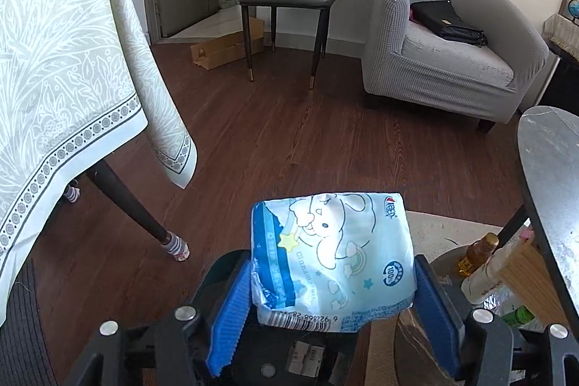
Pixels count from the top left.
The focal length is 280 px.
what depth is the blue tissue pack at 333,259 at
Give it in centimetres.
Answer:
11.6 centimetres
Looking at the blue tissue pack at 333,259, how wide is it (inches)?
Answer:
2.6 inches
